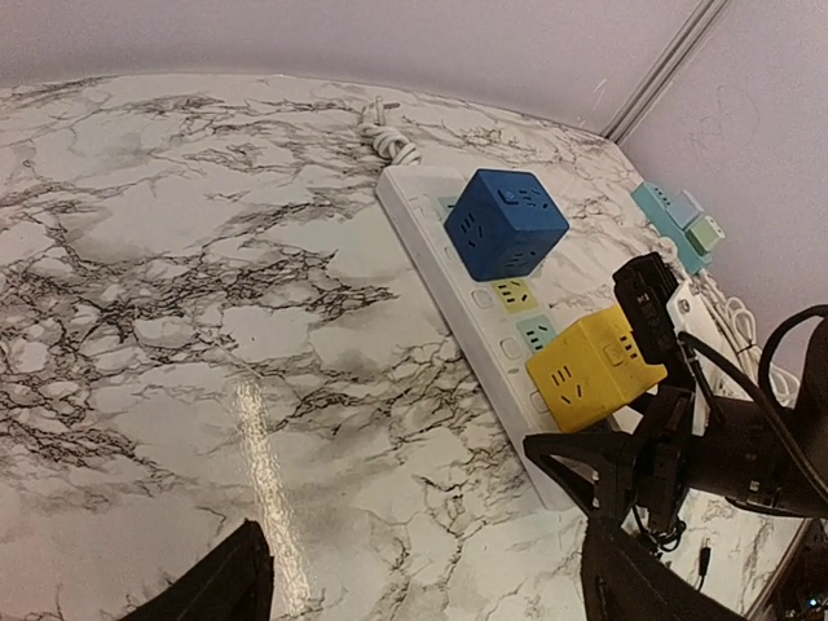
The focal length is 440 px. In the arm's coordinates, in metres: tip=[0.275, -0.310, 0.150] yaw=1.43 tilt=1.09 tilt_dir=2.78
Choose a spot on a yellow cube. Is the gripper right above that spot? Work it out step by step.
Yellow cube: at (590, 371)
Going straight down, the gripper lands at: (322, 565)
Gap right in the picture: about 0.135 m
Gap up in the picture: about 0.106 m
Picture right, in the arm's axes = (cos(yaw), sin(yaw)) = (cos(1.43), sin(1.43)) = (0.140, 0.990)
Picture up, in the arm's axes = (-sin(yaw), cos(yaw)) = (-0.990, 0.140)
Move = gap right * picture right + gap up * picture up = 0.135 * (0.140, 0.990) + 0.106 * (-0.990, 0.140) = (-0.086, 0.148) m
Target = tip + move = (0.275, -0.310) + (-0.086, 0.148) = (0.189, -0.162) m
Distance to move = sqrt((-0.086)^2 + 0.148^2) = 0.171 m
Lined up (within 0.02 m)? 0.171 >= 0.02, so no
